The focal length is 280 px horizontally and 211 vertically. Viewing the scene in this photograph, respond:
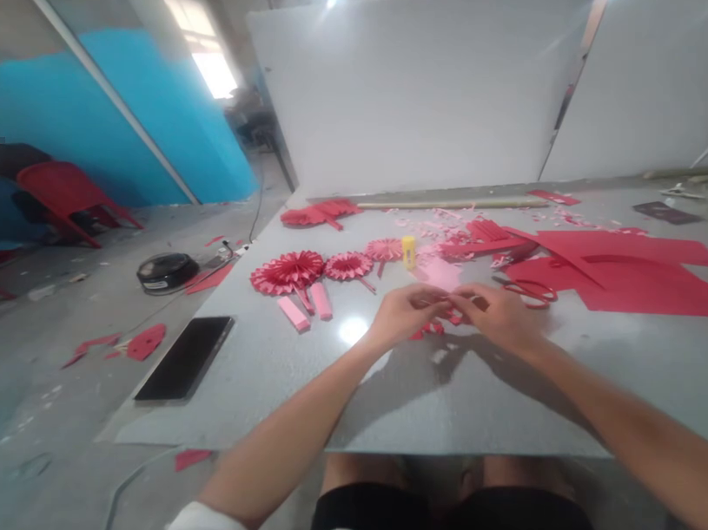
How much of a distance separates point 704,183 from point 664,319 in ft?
2.677

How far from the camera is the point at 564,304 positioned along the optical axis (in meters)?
0.450

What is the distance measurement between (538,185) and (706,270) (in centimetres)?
54.3

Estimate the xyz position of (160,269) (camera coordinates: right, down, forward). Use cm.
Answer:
(-136.4, 3.5, 209.1)

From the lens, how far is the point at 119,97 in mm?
2495

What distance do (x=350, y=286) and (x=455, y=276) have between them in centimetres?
21.2

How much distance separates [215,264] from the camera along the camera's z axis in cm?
222.6

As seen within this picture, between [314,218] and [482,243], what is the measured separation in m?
0.480

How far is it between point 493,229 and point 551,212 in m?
0.221

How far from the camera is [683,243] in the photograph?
537 mm

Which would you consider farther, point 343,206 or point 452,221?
point 343,206

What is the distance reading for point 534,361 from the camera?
12.50 inches

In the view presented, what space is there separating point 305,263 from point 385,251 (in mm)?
184

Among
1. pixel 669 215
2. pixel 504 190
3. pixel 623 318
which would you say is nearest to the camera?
pixel 623 318

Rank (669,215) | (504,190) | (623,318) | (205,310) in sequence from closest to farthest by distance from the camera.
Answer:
1. (623,318)
2. (205,310)
3. (669,215)
4. (504,190)

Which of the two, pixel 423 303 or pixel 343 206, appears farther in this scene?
pixel 343 206

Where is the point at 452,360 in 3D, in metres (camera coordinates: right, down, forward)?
(0.142, 0.179, 0.400)

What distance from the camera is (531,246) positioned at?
1.885 feet

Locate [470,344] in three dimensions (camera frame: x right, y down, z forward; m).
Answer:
(0.177, 0.159, 0.418)

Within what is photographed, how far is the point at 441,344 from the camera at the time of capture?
1.400 ft

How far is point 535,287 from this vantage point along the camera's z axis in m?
0.485

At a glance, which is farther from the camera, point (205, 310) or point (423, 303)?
point (205, 310)

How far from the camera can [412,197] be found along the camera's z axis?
0.907 metres
